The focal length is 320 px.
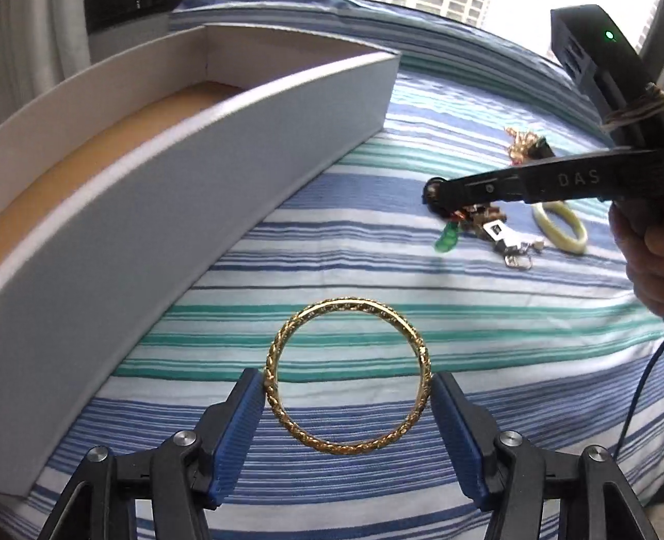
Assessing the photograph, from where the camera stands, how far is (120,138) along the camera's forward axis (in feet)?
0.97

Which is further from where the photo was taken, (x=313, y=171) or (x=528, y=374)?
(x=313, y=171)

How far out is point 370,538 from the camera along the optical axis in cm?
11.3

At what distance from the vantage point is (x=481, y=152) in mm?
357

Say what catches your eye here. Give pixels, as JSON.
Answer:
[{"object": "gold bangle", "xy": [346, 375]}]

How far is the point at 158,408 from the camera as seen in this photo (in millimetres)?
143

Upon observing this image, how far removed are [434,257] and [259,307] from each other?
5.21 inches

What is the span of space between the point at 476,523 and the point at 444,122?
17.65 inches

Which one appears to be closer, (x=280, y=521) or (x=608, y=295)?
(x=280, y=521)

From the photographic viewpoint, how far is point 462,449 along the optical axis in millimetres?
73

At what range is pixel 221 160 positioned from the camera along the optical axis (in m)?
0.16

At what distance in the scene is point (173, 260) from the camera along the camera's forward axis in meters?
0.17

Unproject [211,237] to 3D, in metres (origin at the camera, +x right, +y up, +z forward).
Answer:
(-0.076, 0.021, 0.190)

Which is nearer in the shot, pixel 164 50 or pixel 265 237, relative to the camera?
pixel 265 237

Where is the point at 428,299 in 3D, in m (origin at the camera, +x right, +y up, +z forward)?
(0.065, -0.020, 0.207)

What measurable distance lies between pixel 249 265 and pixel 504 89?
27.49 inches

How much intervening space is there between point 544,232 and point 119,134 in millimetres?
497

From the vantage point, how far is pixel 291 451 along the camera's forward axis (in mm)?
140
